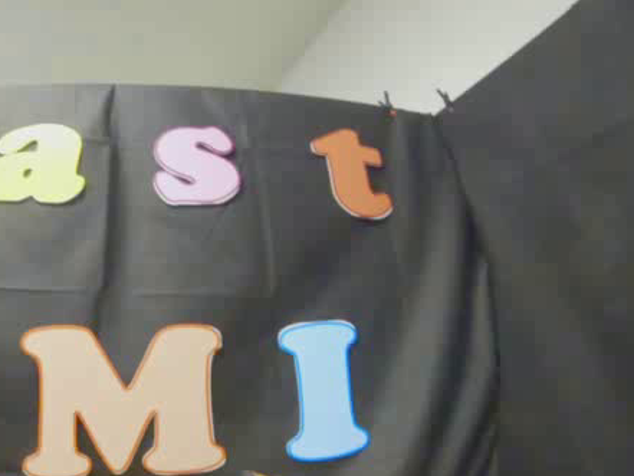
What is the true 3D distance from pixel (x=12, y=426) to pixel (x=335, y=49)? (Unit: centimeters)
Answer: 207.3
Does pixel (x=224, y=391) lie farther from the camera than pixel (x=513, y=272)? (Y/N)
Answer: N
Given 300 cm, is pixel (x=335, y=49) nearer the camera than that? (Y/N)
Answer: Y
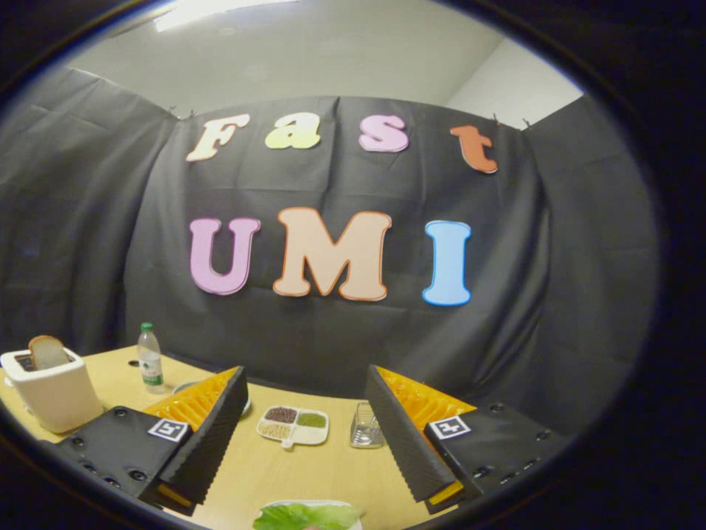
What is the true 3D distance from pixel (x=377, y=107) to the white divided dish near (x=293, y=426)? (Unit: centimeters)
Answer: 122.7
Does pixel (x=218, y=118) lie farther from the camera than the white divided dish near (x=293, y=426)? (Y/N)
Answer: Y
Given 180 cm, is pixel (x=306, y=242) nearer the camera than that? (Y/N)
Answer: Y
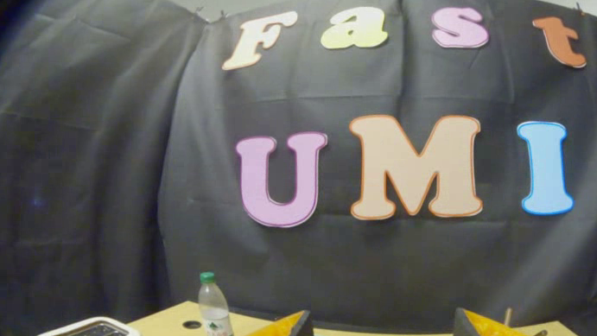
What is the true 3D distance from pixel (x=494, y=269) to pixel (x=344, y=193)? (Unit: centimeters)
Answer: 47.4
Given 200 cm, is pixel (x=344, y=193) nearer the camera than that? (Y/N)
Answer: Y
